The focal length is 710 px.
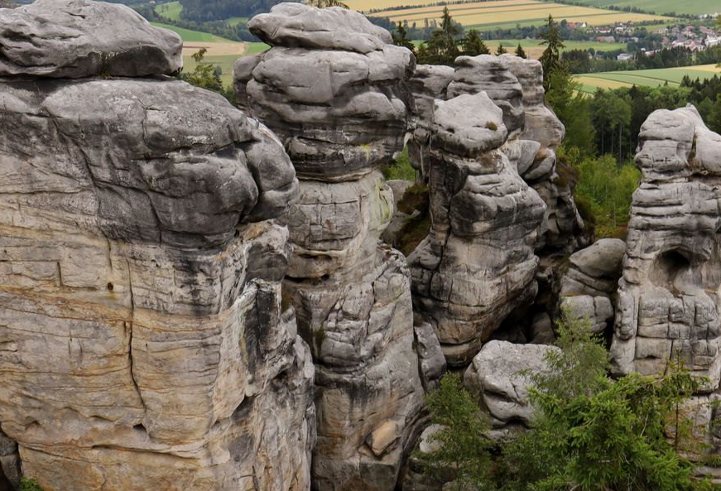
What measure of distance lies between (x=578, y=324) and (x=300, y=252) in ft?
31.8

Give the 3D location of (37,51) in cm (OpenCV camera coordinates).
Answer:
(-780, -468, 1645)

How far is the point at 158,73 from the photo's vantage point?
1849cm

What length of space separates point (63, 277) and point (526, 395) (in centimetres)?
1667

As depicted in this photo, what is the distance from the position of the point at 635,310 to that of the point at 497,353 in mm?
5390

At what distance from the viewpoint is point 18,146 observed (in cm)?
1674

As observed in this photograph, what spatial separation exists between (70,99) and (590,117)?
201 ft

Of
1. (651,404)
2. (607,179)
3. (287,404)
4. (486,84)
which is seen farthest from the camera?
(607,179)

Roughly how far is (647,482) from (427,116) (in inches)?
828

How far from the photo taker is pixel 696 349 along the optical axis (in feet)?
90.2

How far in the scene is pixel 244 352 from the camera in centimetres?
1948

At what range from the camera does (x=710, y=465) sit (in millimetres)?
24445

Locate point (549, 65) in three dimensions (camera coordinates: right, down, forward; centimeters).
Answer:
(1501, -1437, 5697)

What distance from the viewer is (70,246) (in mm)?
17398

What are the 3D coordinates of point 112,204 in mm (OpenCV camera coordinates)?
(-6102, -1016, 17005)

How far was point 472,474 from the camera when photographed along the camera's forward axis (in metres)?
23.1

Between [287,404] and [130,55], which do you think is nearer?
[130,55]

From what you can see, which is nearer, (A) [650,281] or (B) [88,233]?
(B) [88,233]

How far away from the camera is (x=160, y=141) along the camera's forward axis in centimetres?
1645

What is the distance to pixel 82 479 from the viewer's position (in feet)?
64.6

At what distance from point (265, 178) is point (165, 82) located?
11.8ft

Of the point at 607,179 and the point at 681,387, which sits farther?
the point at 607,179

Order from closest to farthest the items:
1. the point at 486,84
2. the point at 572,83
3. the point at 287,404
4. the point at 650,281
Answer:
the point at 287,404 < the point at 650,281 < the point at 486,84 < the point at 572,83
